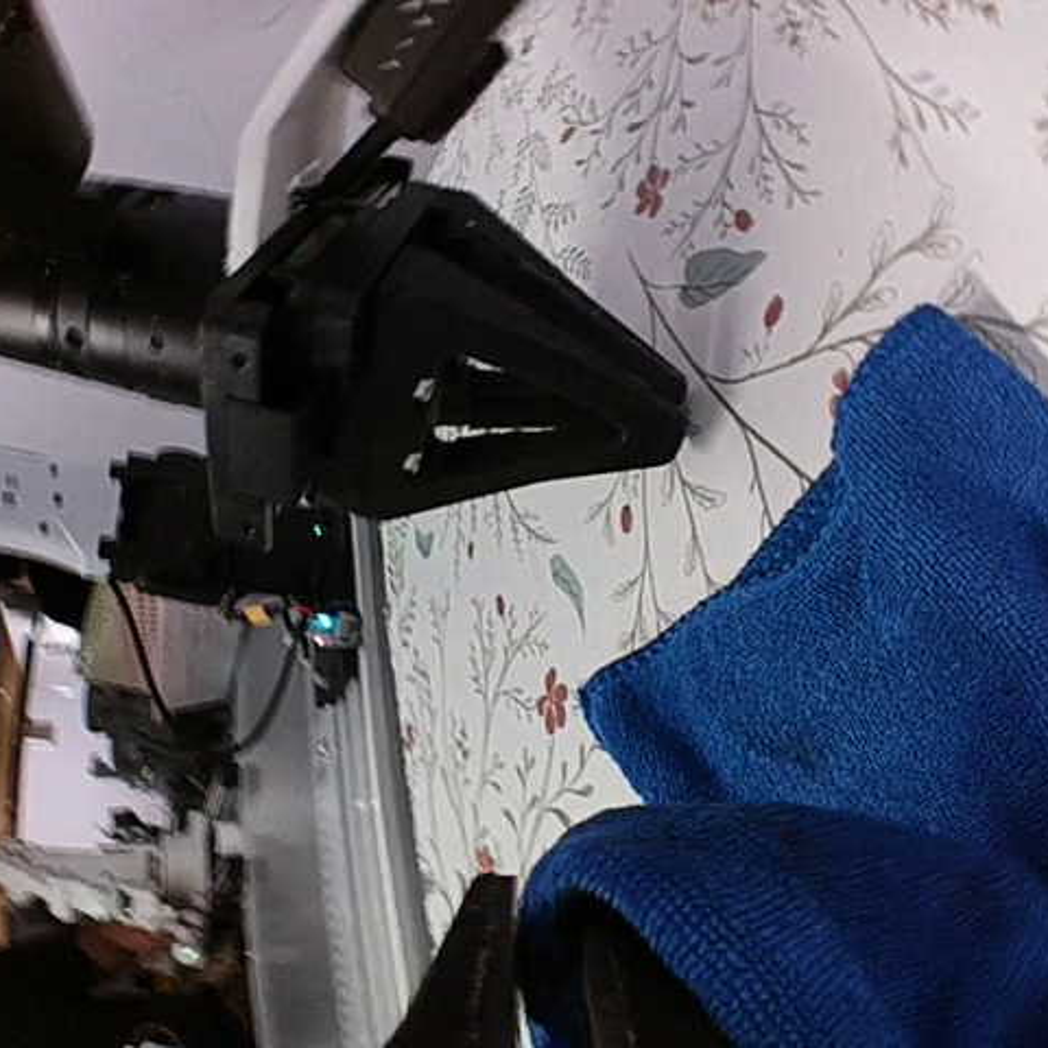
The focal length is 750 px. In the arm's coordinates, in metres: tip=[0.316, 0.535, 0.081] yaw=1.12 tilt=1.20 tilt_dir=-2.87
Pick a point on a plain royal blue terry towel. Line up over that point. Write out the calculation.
Plain royal blue terry towel: at (931, 754)
Spot straight below the gripper: (855, 841)
Offset right in the picture ≈ 0.022 m
Offset up in the picture ≈ 0.016 m
Picture right, in the arm's axes = (cos(yaw), sin(yaw)) = (cos(1.12), sin(1.12)) = (0.436, 0.900)
Picture up, in the arm's axes = (-sin(yaw), cos(yaw)) = (-0.900, 0.436)
Move = offset right × picture right + offset up × picture up = 0.022 × (0.436, 0.900) + 0.016 × (-0.900, 0.436) = (-0.005, 0.027) m
New position = tip + move = (0.316, 0.535) + (-0.005, 0.027) = (0.311, 0.562) m
Distance to move = √((-0.005)² + 0.027²) = 0.027 m
Lined up before the move (within 0.02 m)? 0.027 ≥ 0.02, so no
